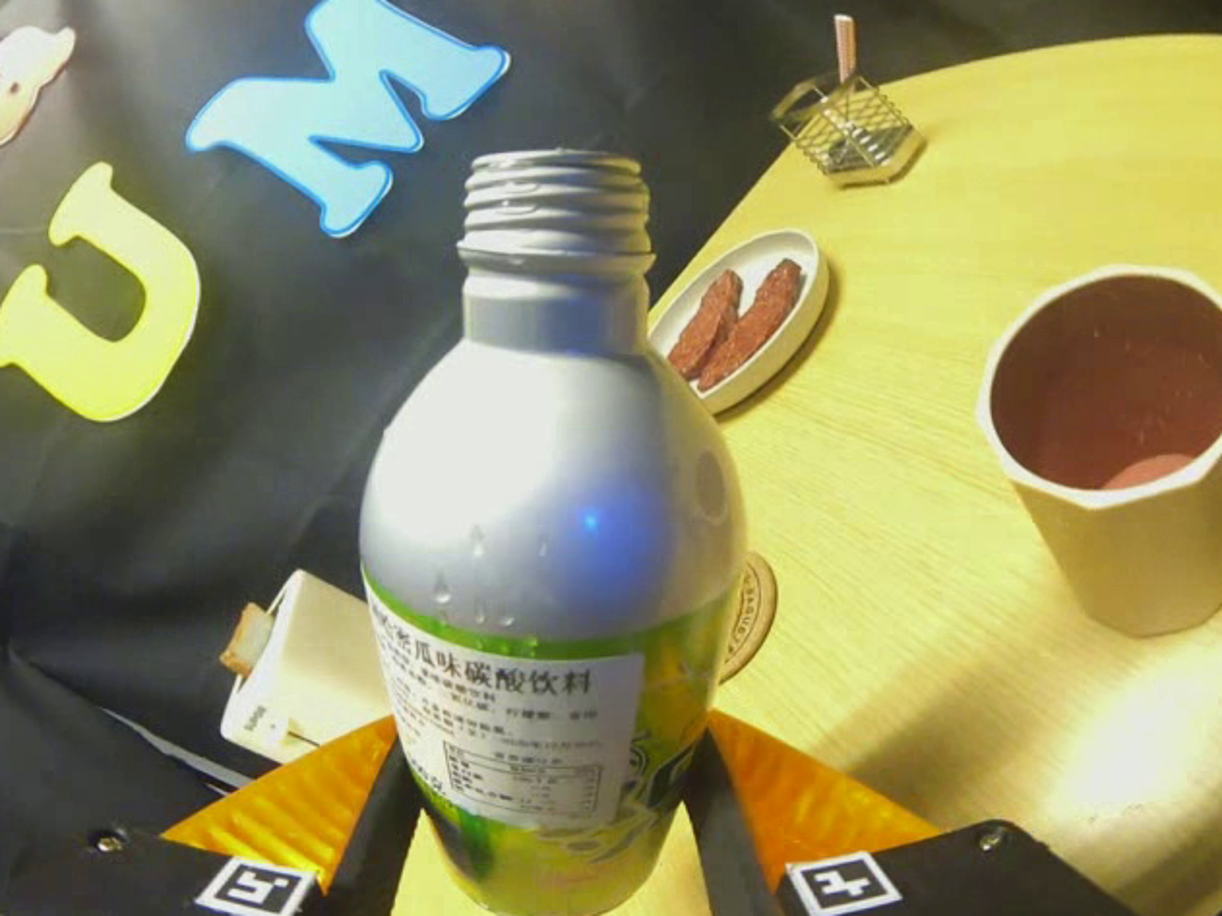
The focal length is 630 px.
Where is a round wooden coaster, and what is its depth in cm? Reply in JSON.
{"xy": [756, 607], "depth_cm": 31.9}
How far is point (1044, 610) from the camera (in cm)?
19.0
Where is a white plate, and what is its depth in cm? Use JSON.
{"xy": [781, 244], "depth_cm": 52.6}
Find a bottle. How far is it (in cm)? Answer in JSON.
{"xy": [549, 539], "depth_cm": 7.6}
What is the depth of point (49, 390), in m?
0.594
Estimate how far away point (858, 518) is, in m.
0.306
